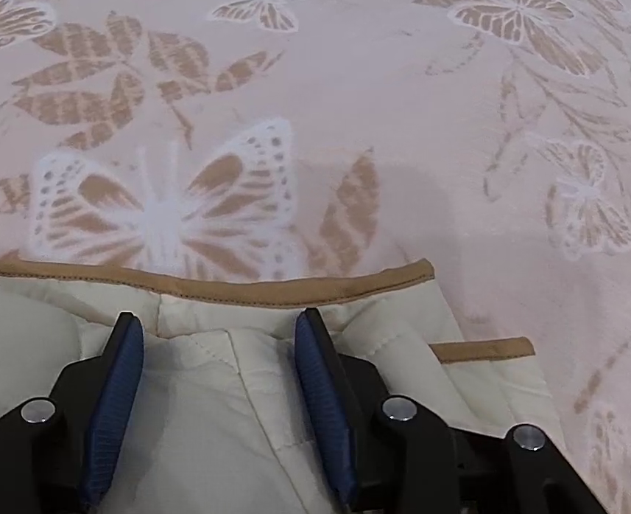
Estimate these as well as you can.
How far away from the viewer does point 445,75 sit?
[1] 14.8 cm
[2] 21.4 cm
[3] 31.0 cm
2
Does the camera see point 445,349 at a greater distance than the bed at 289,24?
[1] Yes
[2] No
2
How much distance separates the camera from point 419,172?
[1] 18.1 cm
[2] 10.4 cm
1
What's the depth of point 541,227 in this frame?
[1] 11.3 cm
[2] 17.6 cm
2
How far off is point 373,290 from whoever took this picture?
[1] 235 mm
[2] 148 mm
2
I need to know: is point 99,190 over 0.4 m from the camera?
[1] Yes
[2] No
2
